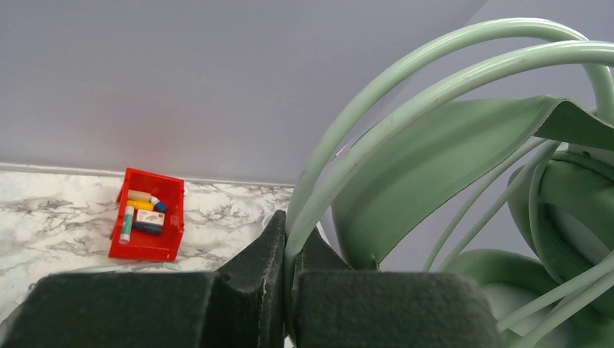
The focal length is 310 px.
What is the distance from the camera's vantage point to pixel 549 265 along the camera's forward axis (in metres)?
0.180

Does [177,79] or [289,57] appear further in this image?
[289,57]

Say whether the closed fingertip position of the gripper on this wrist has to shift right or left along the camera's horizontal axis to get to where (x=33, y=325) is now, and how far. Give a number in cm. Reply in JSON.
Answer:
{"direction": "left", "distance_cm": 2.0}

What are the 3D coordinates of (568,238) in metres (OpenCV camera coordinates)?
(0.141, 0.033, 0.169)

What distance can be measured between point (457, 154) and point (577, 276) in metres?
0.125

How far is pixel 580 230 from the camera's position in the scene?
0.517 feet

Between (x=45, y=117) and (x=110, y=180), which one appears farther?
(x=110, y=180)

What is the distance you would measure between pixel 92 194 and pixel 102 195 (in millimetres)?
18

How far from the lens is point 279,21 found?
57.1 centimetres

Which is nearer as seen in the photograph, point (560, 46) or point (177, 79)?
point (560, 46)

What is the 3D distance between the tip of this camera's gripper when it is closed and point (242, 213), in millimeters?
750

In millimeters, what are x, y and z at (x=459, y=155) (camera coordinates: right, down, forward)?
(47, -7, 99)

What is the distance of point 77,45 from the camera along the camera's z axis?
48.1cm

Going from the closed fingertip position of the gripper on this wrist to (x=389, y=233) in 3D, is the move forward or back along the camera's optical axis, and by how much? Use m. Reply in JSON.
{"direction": "back", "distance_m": 0.045}

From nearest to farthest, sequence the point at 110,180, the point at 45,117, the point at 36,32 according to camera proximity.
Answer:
1. the point at 36,32
2. the point at 45,117
3. the point at 110,180

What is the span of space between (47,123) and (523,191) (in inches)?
28.60

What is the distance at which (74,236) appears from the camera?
0.587 metres

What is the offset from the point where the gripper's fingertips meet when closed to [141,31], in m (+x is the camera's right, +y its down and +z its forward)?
(-0.264, -0.254, 0.349)

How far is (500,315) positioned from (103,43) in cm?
61.4

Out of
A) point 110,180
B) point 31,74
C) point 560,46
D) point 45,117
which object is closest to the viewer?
point 560,46

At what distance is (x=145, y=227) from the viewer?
663 millimetres

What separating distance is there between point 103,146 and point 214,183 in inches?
11.47

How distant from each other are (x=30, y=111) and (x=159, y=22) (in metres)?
0.282

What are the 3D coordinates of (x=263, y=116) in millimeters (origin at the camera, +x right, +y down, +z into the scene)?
(-112, -149, 760)

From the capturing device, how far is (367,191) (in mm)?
111

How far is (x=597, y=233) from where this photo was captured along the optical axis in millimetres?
144

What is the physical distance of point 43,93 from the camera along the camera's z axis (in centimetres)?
52.1
